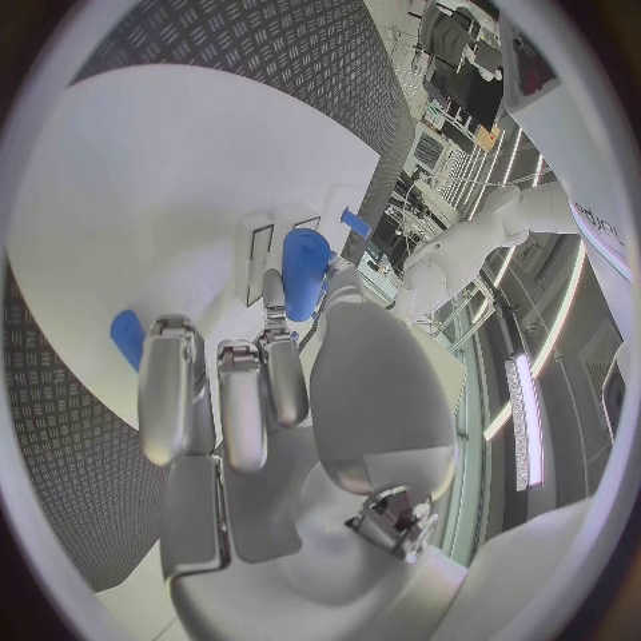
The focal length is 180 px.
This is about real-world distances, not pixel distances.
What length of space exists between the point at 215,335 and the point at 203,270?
54mm

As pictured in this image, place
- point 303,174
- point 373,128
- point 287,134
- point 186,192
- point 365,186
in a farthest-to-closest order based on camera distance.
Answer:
point 365,186, point 373,128, point 303,174, point 287,134, point 186,192

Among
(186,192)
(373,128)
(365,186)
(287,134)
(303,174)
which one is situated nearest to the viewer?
(186,192)

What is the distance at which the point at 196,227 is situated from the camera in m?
0.078

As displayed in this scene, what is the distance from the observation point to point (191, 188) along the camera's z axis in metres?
0.065

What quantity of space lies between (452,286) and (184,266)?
17.13 inches

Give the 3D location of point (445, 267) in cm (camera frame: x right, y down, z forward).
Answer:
(27.3, -8.6, 31.3)

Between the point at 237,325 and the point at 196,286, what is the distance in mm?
62

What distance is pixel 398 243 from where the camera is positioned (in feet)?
5.390

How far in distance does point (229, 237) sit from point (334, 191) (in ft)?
0.448

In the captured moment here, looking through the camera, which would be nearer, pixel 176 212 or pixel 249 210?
pixel 176 212

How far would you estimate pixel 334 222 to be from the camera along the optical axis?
230 mm

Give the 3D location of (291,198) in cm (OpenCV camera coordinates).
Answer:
(-1.8, -7.7, 13.1)

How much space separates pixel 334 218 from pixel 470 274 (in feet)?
1.060

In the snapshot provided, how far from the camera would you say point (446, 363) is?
3.732ft

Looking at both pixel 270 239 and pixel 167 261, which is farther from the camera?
pixel 270 239

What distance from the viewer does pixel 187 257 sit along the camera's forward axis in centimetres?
8.1

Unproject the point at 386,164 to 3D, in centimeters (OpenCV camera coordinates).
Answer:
(14.6, -25.3, 29.9)

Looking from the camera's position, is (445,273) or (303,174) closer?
(303,174)

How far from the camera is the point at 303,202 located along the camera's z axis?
14.8 cm

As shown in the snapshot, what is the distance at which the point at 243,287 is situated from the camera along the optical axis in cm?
13.1

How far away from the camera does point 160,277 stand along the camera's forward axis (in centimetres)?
7.1

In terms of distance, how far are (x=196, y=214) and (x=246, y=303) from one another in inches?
2.99
